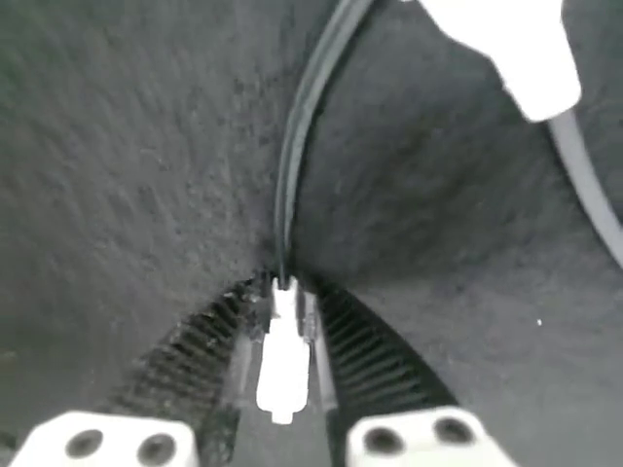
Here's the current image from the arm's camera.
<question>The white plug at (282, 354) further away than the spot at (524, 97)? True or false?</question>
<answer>True</answer>
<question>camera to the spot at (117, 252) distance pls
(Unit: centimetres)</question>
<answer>Estimated at 11.2 centimetres.</answer>
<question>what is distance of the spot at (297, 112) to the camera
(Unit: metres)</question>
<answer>It's roughly 0.087 metres from the lens.</answer>
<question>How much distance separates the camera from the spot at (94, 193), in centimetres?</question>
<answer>Depth: 9.9 centimetres.</answer>
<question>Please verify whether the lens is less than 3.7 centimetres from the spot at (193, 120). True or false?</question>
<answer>False</answer>
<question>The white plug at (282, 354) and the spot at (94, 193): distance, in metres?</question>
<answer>That's roughly 0.062 metres.</answer>
